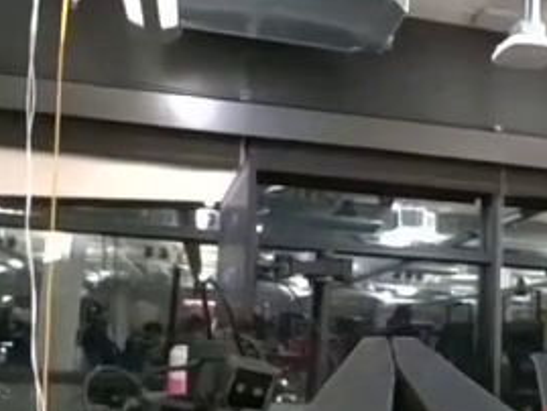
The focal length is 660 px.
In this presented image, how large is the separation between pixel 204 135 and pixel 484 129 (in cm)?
177.1

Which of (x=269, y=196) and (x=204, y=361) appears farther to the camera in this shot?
(x=269, y=196)

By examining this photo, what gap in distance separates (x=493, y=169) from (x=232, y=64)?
5.817 ft

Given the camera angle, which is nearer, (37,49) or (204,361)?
(204,361)

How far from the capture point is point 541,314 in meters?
4.215

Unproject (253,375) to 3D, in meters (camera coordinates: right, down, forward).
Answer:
(-0.020, 0.175, 0.673)

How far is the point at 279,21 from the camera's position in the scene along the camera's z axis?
3.555 m

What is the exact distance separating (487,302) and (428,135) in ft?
3.816

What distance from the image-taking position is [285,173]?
4.069m

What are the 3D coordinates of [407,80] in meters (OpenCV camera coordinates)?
(0.859, -0.789, 4.182)

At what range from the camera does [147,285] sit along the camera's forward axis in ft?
12.699

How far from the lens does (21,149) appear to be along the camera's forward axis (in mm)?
3921

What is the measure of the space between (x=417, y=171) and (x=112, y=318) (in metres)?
2.043

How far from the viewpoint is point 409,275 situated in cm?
423.5

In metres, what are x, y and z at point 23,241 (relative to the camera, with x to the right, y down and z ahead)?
(-1.406, 0.208, 3.870)

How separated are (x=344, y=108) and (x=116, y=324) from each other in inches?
73.36

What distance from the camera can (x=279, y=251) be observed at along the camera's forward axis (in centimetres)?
418.9

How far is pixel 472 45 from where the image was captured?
4.289m

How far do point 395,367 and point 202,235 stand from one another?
3878 mm

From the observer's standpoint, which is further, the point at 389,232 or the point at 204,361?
the point at 389,232

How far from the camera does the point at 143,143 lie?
13.061 feet
